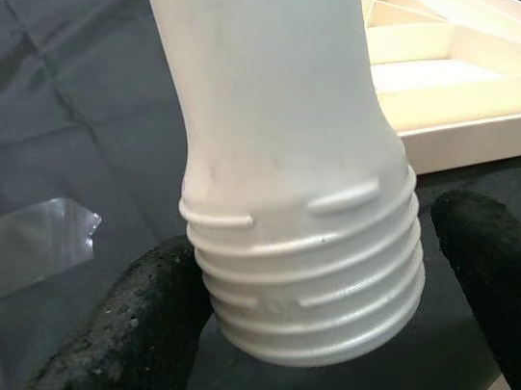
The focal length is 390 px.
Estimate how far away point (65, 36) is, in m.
0.370
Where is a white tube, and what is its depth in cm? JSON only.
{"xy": [299, 205], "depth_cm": 6.9}
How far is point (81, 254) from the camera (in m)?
0.199
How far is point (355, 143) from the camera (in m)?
0.072
